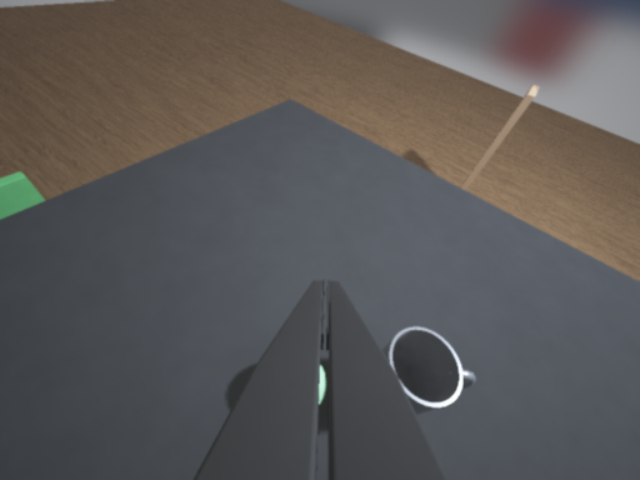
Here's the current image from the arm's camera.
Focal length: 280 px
Tell me how far into the scene the mug @ (426, 369) sits, measured from the camera.
Answer:
about 13.3 inches
Tell me how far into the scene the surface at (550, 280) sits, measured from the camera.
Answer:
about 20.7 inches
Tell me how far into the scene the surface at (418, 211) sits, measured from the camera.
Answer:
about 23.2 inches
Tell me how far into the scene the surface at (495, 383) sits, measured from the camera.
Answer:
about 15.2 inches
Tell me how far into the scene the surface at (49, 410) sits, measured from the camera.
Answer:
about 11.6 inches
